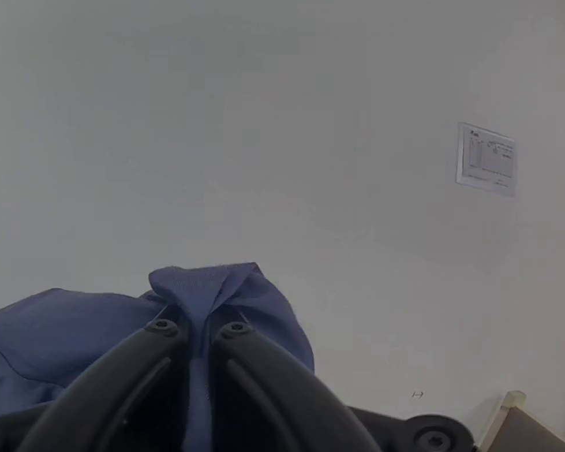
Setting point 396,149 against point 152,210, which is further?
point 396,149

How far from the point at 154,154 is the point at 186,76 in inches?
8.20

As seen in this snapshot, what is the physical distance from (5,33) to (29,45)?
14.1 centimetres

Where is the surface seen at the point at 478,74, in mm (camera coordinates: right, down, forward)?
(592, -393, 791)

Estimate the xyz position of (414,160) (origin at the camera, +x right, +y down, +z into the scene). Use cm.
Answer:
(33.2, -14.9, 77.5)

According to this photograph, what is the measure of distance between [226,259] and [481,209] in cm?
67.6

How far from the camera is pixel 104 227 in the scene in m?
0.701

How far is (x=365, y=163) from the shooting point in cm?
76.1

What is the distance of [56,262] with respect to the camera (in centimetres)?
69.0

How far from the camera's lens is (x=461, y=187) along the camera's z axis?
31.18 inches

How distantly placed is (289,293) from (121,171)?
19.20 inches

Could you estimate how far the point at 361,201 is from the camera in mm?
763

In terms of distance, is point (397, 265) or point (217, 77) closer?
point (217, 77)

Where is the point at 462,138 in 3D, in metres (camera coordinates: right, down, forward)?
(0.492, -0.205, 0.789)

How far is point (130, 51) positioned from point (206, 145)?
1.093 ft

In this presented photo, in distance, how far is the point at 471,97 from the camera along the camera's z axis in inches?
31.08

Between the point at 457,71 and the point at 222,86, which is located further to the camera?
the point at 457,71

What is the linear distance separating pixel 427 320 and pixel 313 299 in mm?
318

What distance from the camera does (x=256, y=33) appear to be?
28.34 inches

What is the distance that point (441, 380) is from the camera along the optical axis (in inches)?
31.91

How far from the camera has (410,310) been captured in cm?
78.9
